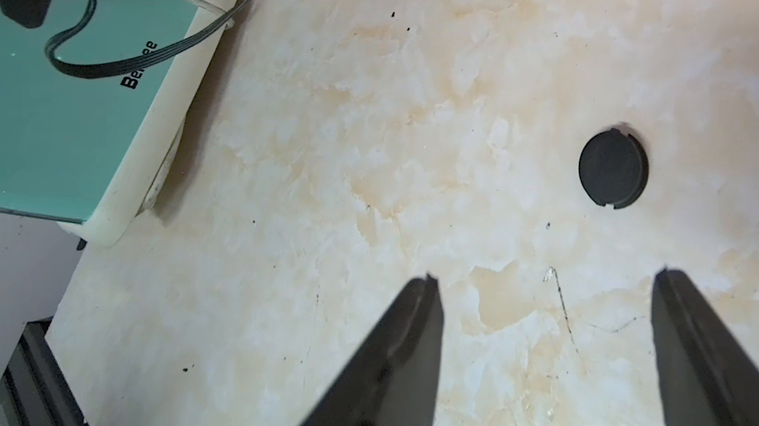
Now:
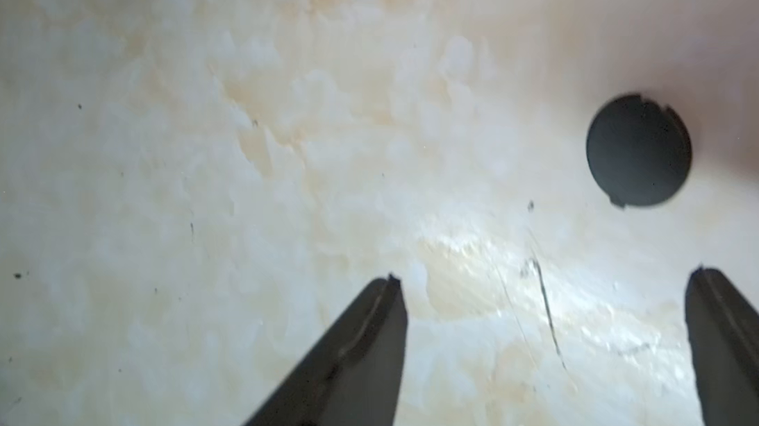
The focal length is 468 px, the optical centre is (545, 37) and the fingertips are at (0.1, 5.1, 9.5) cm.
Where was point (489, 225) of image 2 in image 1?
[521, 247]
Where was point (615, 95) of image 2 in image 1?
[595, 134]
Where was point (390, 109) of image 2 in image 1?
[456, 176]
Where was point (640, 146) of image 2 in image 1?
[613, 161]
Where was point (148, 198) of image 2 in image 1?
[290, 281]
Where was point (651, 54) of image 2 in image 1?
[616, 103]
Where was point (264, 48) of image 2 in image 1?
[379, 153]
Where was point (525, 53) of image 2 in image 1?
[540, 119]
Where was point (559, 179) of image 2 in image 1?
[564, 200]
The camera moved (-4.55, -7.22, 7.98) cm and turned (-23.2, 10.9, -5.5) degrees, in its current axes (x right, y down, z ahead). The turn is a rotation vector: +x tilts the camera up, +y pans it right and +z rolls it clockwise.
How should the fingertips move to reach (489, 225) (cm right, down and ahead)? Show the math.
Same point in image 1: (521, 247)
Lens distortion: small
Without the rotation = (521, 247) rotated by (23.2, -10.9, 5.5) degrees = (425, 40)
Shift in y = 40 - 225 = -185 px
Pixels from centre = 40 - 37 = 3 px
Depth = (focal length × move down - pixels from centre × move ahead) / shift = (468 × (-7.22) - 3 × 7.98) / (-185) = (-3378.96 - 23.94) / (-185) = -3402.9 / (-185) = 18.4 cm
Right of the camera ≈ -2.2 cm
Down from the camera ≈ 6.9 cm
Offset = (right, down, depth) - fingertips = (-2.2, 6.9, 18.4) - (0.1, 5.1, 9.5) = (-2.3, 1.8, 8.9) cm
Would closing now pinch that exact spot? no
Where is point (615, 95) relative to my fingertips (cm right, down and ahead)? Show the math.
Same point in image 1: (595, 134)
Lens distortion: small
Without the rotation = (595, 134) rotated by (23.2, -10.9, 5.5) degrees = (504, -58)
Shift in y = -58 - 95 = -153 px
Pixels from centre = -58 - 37 = -95 px
Depth = (focal length × move down - pixels from centre × move ahead) / shift = (468 × (-7.22) - (-95) × 7.98) / (-153) = (-3378.96 - (-758.1)) / (-153) = -2620.86 / (-153) = 17.1 cm
Right of the camera = (x - centre x) × depth / focal length = (615 - 545) × 17.1 / 468 = 2.6 cm
Down from the camera = (y - centre y) × depth / focal length = (95 - 37) × 17.1 / 468 = 2.1 cm
Offset = (right, down, depth) - fingertips = (2.6, 2.1, 17.1) - (0.1, 5.1, 9.5) = (2.5, -3.0, 7.6) cm
Would closing now pinch that exact spot? no
